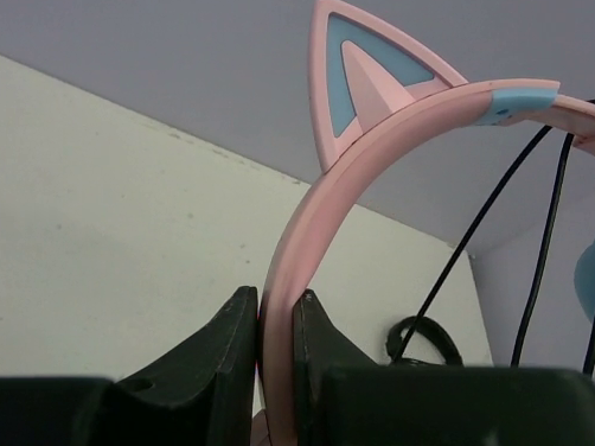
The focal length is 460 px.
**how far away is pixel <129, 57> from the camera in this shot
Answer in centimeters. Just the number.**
65.9

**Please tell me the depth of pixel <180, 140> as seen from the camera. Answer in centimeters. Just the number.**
75.0

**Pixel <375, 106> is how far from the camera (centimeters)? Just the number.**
13.8

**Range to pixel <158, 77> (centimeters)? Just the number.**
68.5

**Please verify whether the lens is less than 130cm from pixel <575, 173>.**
yes

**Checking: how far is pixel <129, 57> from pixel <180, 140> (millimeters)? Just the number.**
144

